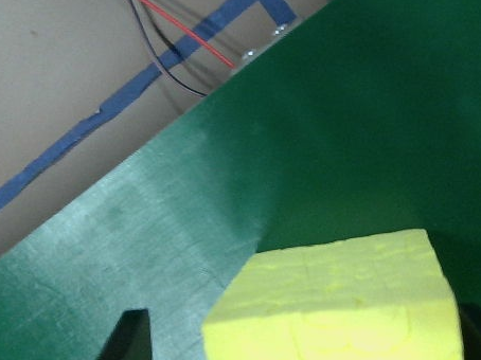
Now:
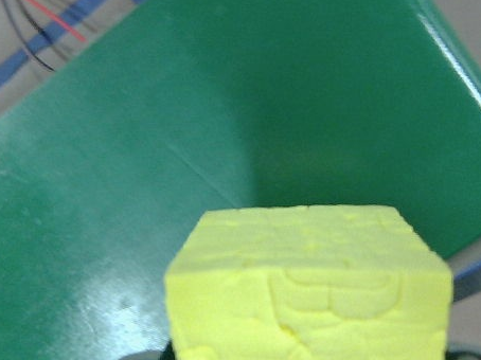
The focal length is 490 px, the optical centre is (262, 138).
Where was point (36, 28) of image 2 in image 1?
[167, 43]
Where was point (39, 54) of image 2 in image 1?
[171, 70]
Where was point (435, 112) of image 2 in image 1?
out of view
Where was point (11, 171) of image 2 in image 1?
[161, 195]
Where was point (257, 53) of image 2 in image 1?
[444, 68]
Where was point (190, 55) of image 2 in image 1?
[364, 71]
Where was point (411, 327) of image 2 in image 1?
moved
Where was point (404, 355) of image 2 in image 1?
moved
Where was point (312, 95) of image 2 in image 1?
out of view
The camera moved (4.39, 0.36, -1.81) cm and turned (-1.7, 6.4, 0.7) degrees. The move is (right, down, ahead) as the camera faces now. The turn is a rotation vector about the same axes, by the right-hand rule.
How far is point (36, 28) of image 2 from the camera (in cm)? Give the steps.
In image 1: (167, 43)
Lens distortion: small
Corrected for the turn = (167, 43) rotated by (1.7, -6.4, -0.7) degrees = (107, 26)
Disparity in x = 107 - 36 = 71 px
Pixels from centre = 107 - 262 = -155 px
Depth = (focal length × move right - pixels from centre × move ahead) / disparity = (490 × 4.39 - (-155) × (-1.81)) / 71 = (2151.1 - 280.55) / 71 = 1870.55 / 71 = 26.3 cm
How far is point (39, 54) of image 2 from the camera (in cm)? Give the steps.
In image 1: (171, 70)
Lens distortion: small
Corrected for the turn = (171, 70) rotated by (1.7, -6.4, -0.7) degrees = (111, 54)
Disparity in x = 111 - 39 = 72 px
Pixels from centre = 111 - 262 = -151 px
Depth = (focal length × move right - pixels from centre × move ahead) / disparity = (490 × 4.39 - (-151) × (-1.81)) / 72 = (2151.1 - 273.31) / 72 = 1877.79 / 72 = 26.1 cm
